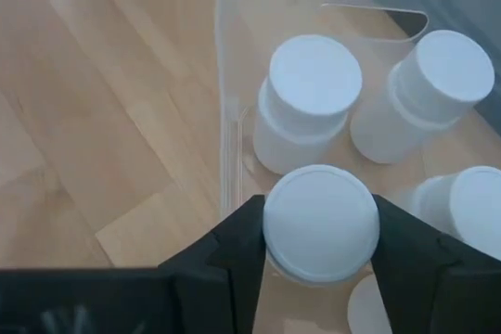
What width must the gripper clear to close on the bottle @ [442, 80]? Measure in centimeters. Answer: about 3.6 cm
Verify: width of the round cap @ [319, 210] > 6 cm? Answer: no
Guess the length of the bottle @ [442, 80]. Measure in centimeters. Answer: about 7.7 cm
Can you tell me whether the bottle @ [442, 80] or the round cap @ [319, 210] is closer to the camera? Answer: the round cap
